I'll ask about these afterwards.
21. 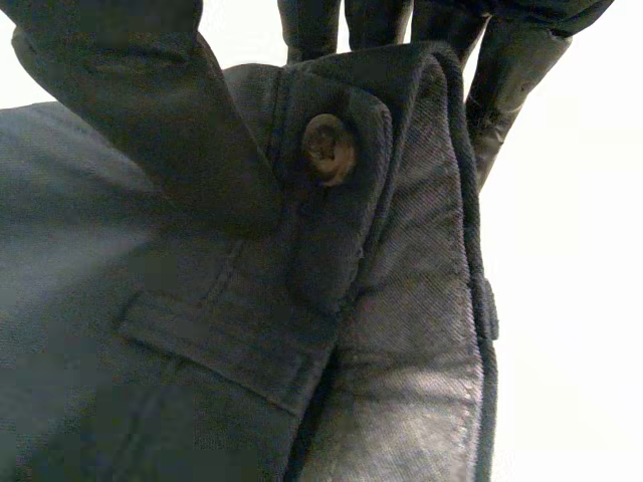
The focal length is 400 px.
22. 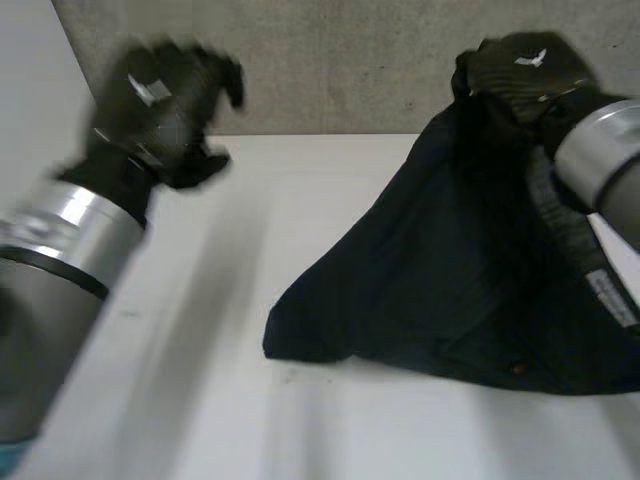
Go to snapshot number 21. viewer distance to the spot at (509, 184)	59.6 cm
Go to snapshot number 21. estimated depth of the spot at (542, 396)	56.2 cm
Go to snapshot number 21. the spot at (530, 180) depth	58.5 cm
